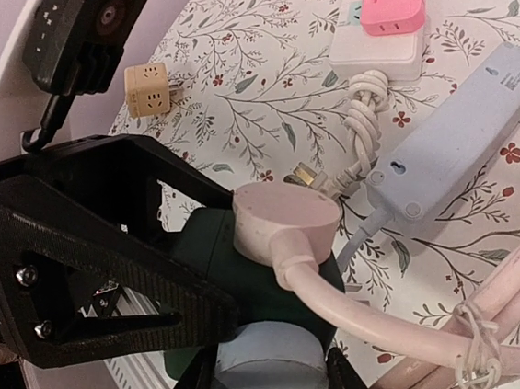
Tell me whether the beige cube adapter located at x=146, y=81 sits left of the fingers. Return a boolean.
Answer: True
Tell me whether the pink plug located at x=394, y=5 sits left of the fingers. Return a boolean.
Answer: False
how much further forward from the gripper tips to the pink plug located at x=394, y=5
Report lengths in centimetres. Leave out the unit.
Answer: 18.8
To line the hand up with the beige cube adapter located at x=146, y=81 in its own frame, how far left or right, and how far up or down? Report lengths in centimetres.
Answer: left 15.3 and up 7.5
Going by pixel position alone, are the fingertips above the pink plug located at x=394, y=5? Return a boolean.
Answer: False
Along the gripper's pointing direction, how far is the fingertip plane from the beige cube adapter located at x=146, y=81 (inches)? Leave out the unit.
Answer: 13.3
